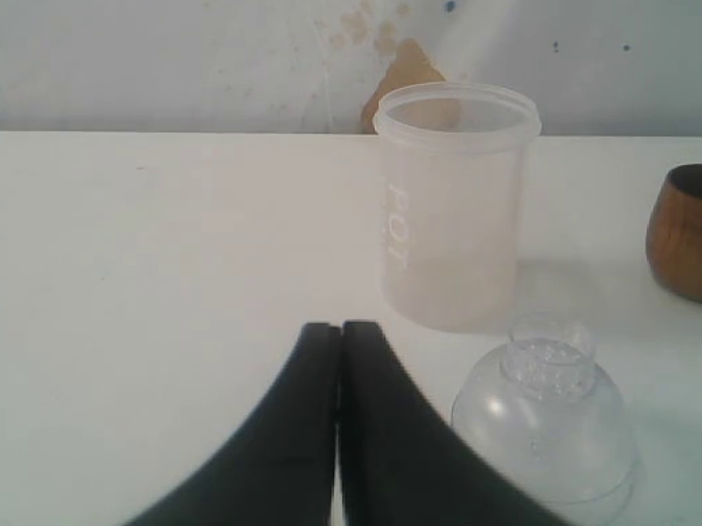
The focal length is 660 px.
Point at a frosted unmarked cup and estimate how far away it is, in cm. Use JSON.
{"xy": [453, 139], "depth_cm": 36.7}
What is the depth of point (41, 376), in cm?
40.2
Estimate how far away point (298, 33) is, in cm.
72.7
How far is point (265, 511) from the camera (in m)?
0.062
